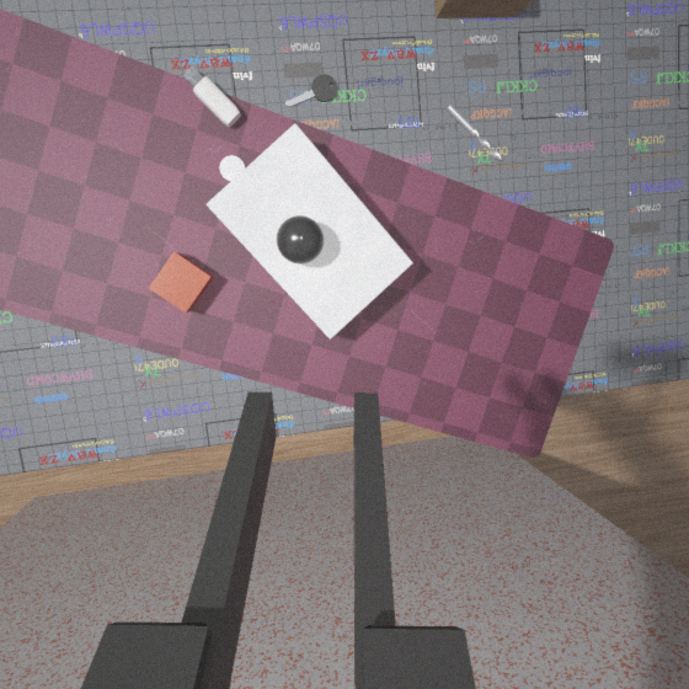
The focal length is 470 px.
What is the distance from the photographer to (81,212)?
43.4 centimetres

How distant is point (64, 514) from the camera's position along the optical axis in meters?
1.082

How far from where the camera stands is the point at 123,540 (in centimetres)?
93.9

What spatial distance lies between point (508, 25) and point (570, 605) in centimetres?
70.7

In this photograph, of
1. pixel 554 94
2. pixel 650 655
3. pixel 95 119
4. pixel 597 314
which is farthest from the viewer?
pixel 650 655

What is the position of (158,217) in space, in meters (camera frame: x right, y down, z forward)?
(-0.174, -0.119, 0.443)

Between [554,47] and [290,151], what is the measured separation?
296 mm

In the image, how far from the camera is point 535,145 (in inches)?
19.04

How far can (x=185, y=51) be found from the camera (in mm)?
429

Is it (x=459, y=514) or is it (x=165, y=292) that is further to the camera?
(x=459, y=514)

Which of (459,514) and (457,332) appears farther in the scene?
(459,514)

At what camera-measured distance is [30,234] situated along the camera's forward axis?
1.412ft

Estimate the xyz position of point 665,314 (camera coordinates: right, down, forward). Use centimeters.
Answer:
(35.7, -3.4, 52.7)

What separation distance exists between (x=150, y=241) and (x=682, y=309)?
568mm

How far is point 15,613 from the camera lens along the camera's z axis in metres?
0.748

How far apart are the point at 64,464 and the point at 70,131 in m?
0.311

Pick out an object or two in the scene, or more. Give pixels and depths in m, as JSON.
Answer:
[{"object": "block", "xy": [181, 282], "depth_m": 0.430}, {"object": "box", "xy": [341, 217], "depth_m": 0.416}, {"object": "key", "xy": [318, 91], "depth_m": 0.446}, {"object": "plug", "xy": [212, 96], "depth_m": 0.422}, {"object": "coin", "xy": [231, 167], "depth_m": 0.444}, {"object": "ball", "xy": [299, 239], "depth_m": 0.374}]

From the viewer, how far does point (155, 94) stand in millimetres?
430
